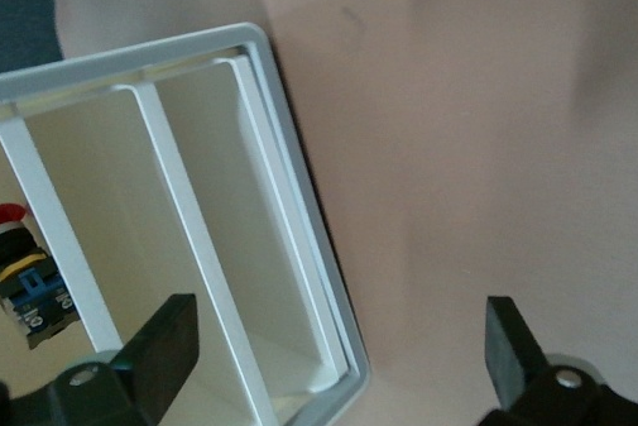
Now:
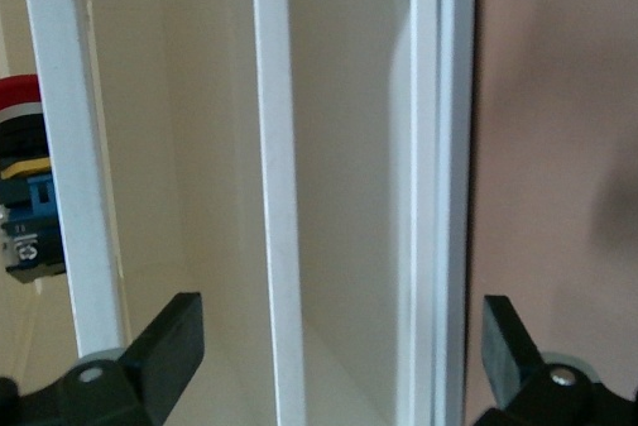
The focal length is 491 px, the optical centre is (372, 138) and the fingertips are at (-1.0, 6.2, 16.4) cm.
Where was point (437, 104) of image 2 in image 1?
[274, 136]
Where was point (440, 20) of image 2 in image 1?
[260, 88]
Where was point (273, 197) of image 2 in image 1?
[191, 229]
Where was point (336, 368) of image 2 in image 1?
[271, 346]
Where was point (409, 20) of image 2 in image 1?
[241, 94]
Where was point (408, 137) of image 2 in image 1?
[263, 162]
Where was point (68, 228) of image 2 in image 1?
[73, 288]
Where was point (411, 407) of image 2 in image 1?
[326, 343]
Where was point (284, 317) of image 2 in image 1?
[228, 318]
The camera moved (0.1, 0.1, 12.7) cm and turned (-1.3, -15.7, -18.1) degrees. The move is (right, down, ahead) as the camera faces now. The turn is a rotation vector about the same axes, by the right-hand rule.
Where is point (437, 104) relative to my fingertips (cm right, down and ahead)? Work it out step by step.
Match in image 1: (274, 136)
Lens distortion: small
Without the rotation = (274, 136) rotated by (1.3, 15.7, 18.1) degrees = (415, 116)
Disparity in x = 415 − 437 = -22 px
Pixels from centre = 415 − 372 = 43 px
Depth = (focal length × move right − pixels from centre × move ahead) / disparity = (491 × 0.1 − 43 × 12.7) / (-22) = (49.1 − 546.1) / (-22) = -497 / (-22) = 22.6 cm
Right of the camera = (x − centre x) × depth / focal length = (437 − 372) × 22.6 / 491 = 3.0 cm
Down from the camera = (y − centre y) × depth / focal length = (104 − 138) × 22.6 / 491 = -1.6 cm
Offset = (right, down, depth) − fingertips = (3.0, -1.6, 22.6) − (-1.0, 6.2, 16.4) = (4.0, -7.8, 6.2) cm
Between the fingers? no
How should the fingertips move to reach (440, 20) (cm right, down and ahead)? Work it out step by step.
Match in image 1: (260, 88)
Lens distortion: small
Without the rotation = (260, 88) rotated by (1.3, 15.7, 18.1) degrees = (416, 67)
Disparity in y = 67 − 20 = 47 px
Pixels from centre = 67 − 138 = -71 px
Depth = (focal length × move down − pixels from centre × move ahead) / disparity = (491 × 0.1 − (-71) × 12.7) / 47 = (49.1 − (-901.7)) / 47 = 950.8 / 47 = 20.2 cm
Right of the camera = (x − centre x) × depth / focal length = (440 − 372) × 20.2 / 491 = 2.8 cm
Down from the camera = (y − centre y) × depth / focal length = (20 − 138) × 20.2 / 491 = -4.9 cm
Offset = (right, down, depth) − fingertips = (2.8, -4.9, 20.2) − (-1.0, 6.2, 16.4) = (3.8, -11.1, 3.8) cm
Between the fingers? no
